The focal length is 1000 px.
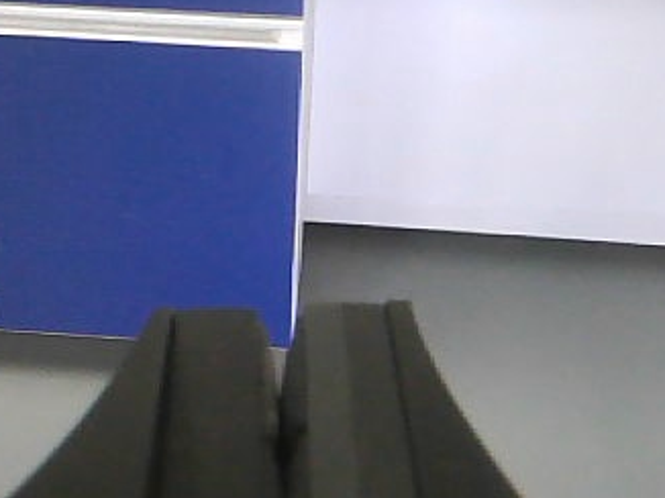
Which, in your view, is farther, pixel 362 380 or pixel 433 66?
pixel 433 66

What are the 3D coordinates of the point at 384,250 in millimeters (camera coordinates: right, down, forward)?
(77, 1, 1507)

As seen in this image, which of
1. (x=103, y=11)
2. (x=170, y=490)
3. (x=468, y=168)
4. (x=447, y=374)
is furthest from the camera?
(x=468, y=168)

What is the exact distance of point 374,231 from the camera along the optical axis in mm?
1539

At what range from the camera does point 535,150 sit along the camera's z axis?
1.471 metres

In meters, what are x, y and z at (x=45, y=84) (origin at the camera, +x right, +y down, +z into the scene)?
(-0.307, -0.175, 1.052)

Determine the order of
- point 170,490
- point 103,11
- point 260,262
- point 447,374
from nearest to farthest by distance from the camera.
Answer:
point 170,490, point 103,11, point 260,262, point 447,374

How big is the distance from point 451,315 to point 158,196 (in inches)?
18.70

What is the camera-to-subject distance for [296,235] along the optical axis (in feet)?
3.822

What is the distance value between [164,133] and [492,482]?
1028mm

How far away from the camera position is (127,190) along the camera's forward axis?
3.716 feet

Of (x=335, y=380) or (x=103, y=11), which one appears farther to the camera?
(x=103, y=11)

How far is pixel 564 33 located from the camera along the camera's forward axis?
4.442 feet

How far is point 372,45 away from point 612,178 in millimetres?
408

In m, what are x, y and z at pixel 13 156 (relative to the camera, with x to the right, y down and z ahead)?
(-0.359, -0.103, 1.110)

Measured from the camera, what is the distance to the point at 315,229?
5.029ft

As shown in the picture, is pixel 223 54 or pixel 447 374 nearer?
pixel 223 54

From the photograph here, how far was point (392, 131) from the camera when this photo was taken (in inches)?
57.82

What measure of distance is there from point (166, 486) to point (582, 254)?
1484mm

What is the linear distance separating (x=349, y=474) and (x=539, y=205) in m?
1.477

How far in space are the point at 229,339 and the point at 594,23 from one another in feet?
4.346

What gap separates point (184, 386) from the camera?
0.329 ft

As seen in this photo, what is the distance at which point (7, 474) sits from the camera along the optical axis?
118.9 centimetres
